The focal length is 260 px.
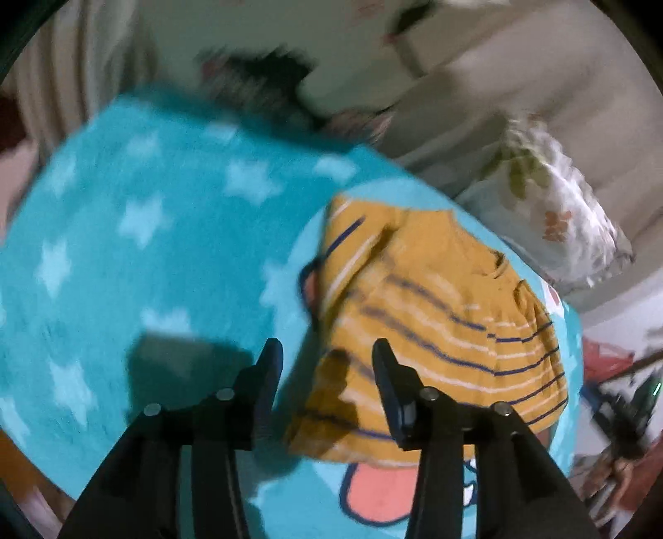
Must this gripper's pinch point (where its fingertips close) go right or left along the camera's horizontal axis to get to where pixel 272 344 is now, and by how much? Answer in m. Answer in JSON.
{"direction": "left", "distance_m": 0.026}

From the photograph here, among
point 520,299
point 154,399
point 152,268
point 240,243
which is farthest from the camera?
point 520,299

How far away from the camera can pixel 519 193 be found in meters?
0.28

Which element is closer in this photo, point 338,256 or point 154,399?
point 154,399

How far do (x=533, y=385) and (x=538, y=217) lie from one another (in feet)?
0.83

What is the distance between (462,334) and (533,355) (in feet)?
0.58

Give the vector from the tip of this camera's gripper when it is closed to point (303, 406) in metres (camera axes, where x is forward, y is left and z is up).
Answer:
(0.012, 0.015, -0.045)

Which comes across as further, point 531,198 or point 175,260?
point 531,198

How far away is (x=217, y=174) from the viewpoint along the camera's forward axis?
0.22m

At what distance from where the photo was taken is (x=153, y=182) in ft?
0.62

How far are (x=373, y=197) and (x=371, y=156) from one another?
0.252ft

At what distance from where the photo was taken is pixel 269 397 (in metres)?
0.09

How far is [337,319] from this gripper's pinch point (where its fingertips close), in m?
0.04

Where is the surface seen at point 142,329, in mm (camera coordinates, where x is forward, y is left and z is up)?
(148, 137, -38)

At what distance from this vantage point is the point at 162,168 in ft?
0.65

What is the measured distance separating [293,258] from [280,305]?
1.74 inches

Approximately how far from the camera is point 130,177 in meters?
0.18

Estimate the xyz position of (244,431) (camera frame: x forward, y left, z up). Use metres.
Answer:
(0.064, 0.026, -0.047)

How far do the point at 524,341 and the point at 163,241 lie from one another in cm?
43.1

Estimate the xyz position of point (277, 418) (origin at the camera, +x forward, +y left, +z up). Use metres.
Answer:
(0.162, 0.037, -0.102)

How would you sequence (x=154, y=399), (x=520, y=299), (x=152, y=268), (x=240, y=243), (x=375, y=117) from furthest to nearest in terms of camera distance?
(x=520, y=299)
(x=375, y=117)
(x=240, y=243)
(x=152, y=268)
(x=154, y=399)

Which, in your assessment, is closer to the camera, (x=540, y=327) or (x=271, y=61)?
(x=271, y=61)

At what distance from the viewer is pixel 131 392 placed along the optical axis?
0.13 metres

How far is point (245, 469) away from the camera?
0.450ft

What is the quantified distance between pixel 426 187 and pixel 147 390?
0.40m

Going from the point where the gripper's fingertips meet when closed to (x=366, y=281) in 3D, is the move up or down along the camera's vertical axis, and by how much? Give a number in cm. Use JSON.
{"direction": "up", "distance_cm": 3.2}

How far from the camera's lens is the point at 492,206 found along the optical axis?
0.33 meters
